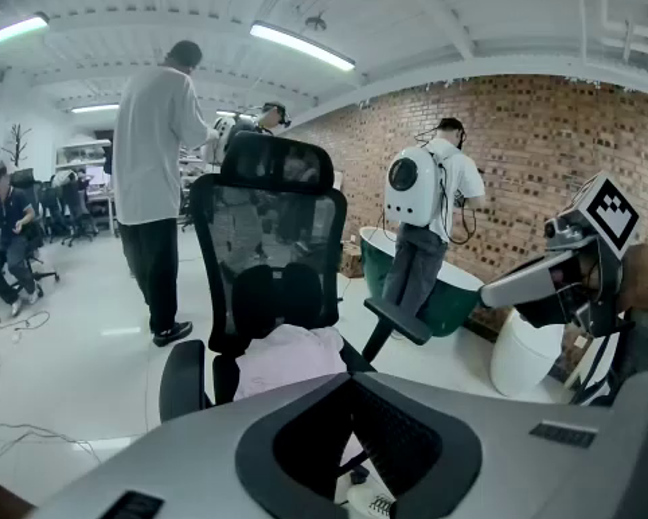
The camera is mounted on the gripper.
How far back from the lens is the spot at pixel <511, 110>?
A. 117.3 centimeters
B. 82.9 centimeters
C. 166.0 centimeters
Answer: A
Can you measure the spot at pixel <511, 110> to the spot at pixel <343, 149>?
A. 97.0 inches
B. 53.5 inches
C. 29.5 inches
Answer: A
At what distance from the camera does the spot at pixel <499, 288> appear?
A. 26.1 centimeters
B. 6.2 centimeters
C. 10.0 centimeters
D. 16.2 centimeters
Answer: D
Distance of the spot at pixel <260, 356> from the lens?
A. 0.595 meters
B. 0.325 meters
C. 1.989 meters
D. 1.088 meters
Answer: A
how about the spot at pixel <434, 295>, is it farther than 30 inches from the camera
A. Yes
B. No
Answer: A
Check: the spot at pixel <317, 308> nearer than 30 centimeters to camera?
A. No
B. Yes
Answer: A
